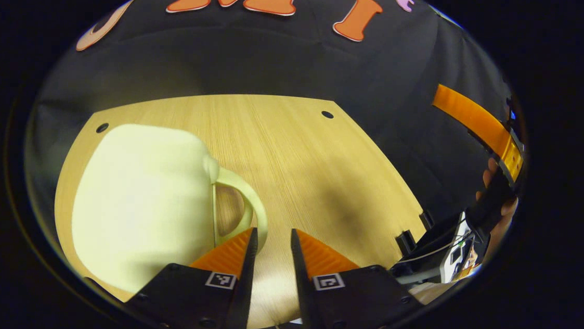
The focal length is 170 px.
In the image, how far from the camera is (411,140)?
62.6 cm

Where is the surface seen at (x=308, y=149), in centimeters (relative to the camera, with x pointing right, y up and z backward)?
(4.7, 4.8, -47.8)

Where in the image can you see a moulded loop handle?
(249,210)

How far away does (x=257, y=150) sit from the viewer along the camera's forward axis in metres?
0.429

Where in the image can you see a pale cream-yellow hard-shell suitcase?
[143, 204]

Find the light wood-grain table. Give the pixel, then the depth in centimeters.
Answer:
[307,157], 45.7 centimeters

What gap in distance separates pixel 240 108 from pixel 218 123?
11.2 centimetres

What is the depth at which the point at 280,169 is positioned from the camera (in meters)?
0.407

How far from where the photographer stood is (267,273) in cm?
24.8

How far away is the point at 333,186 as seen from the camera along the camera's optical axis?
42.5 cm

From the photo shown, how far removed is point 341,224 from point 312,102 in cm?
54.1

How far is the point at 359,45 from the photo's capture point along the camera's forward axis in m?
0.384

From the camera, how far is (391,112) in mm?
592

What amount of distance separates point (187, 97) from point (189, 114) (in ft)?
0.389

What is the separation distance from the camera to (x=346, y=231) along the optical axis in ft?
1.158

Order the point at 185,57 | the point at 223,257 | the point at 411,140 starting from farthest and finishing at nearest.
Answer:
1. the point at 411,140
2. the point at 185,57
3. the point at 223,257

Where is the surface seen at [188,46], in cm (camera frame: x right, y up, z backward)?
(-29.8, 40.5, -30.2)

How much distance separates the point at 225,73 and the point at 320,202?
1.804 feet

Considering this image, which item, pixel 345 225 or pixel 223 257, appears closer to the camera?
pixel 223 257
